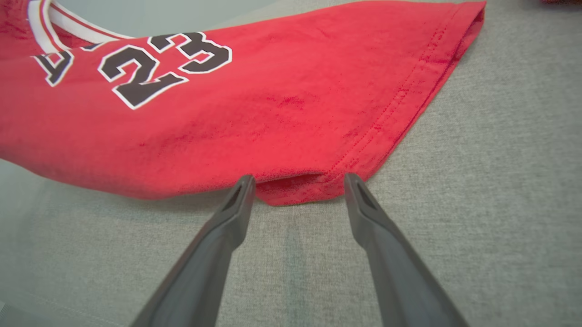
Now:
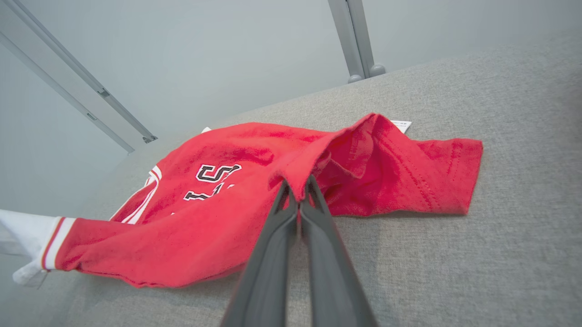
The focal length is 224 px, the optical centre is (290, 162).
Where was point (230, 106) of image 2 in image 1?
hidden
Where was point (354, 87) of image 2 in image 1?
out of view
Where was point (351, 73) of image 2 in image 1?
out of view
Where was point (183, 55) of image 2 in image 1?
out of view
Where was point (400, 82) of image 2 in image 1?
out of view
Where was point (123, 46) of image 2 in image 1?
out of view
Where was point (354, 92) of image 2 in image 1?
out of view
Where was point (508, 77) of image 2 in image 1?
out of view
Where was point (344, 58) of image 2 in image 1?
out of view
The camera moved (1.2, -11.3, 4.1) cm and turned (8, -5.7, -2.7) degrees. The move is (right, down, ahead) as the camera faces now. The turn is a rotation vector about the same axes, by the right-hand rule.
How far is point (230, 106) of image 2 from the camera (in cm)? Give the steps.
Same point in image 1: hidden, so can't triangulate
Depth by eye: about 78.4 cm
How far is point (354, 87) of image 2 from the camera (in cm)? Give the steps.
Same point in image 1: out of view, so can't triangulate
Depth by eye: about 31.3 cm
